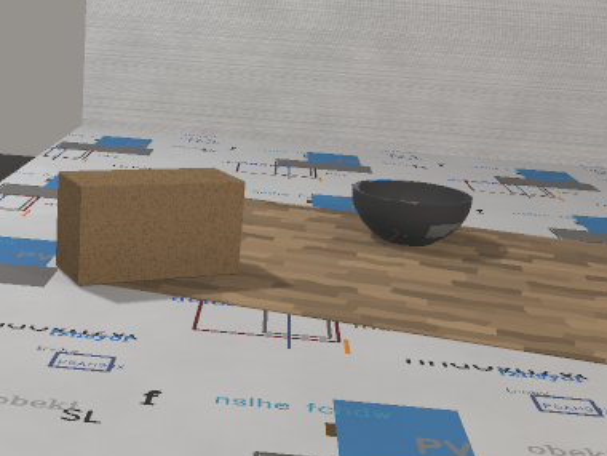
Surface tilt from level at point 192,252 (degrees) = 90
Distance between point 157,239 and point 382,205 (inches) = 8
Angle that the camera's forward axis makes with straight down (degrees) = 76
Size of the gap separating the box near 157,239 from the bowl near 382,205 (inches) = 5
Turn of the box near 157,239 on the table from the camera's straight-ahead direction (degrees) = 58
